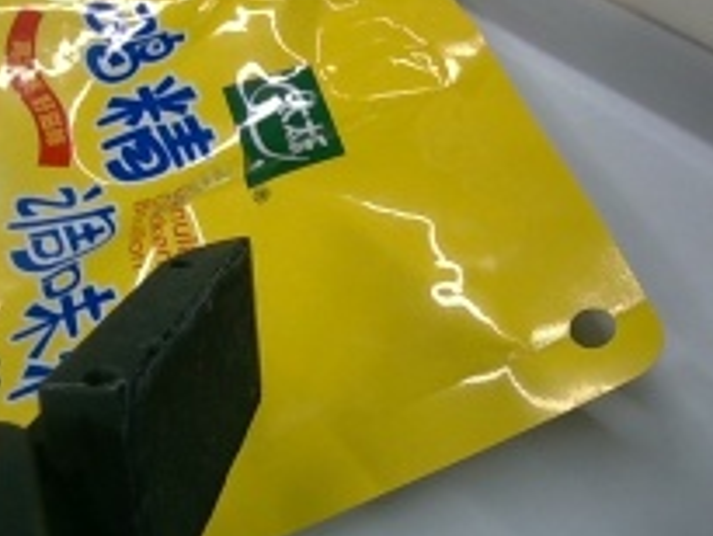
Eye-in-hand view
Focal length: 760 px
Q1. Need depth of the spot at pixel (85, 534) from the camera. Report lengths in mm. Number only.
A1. 69

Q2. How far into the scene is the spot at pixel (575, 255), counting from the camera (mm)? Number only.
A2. 117

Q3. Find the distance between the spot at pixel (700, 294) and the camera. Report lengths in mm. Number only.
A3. 128

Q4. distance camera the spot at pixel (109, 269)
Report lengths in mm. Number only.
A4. 141

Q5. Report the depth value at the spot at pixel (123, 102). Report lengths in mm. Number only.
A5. 161

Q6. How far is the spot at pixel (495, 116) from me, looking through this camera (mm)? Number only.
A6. 138

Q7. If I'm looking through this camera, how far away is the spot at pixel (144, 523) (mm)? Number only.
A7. 68

